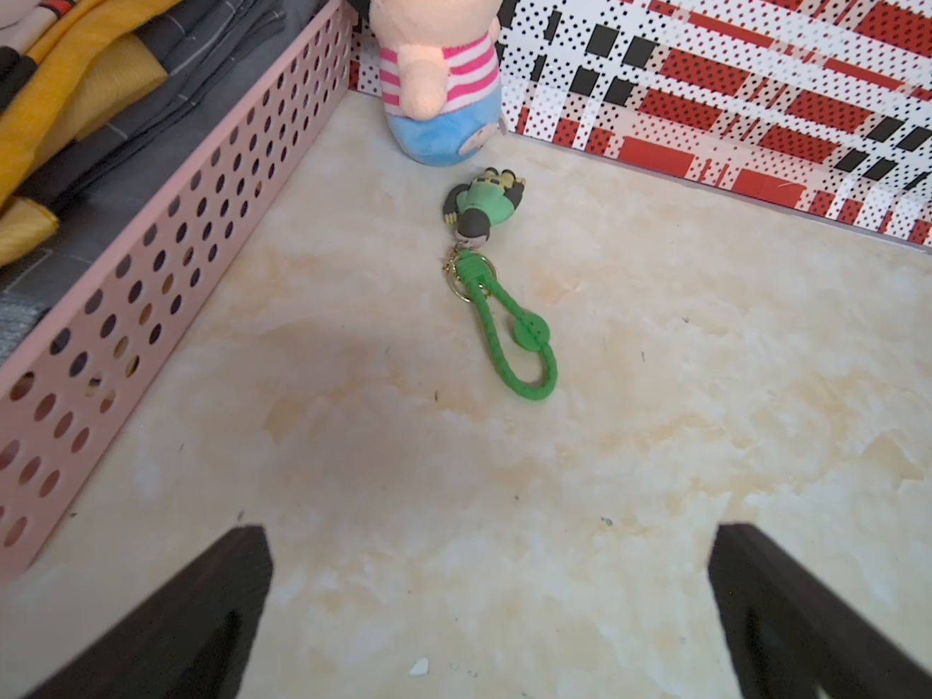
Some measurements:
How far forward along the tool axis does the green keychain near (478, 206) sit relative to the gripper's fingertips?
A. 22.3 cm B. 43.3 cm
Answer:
A
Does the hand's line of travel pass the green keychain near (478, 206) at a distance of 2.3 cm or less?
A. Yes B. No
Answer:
A
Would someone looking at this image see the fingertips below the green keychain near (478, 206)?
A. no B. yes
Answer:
B
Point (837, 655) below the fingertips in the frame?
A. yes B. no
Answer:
A
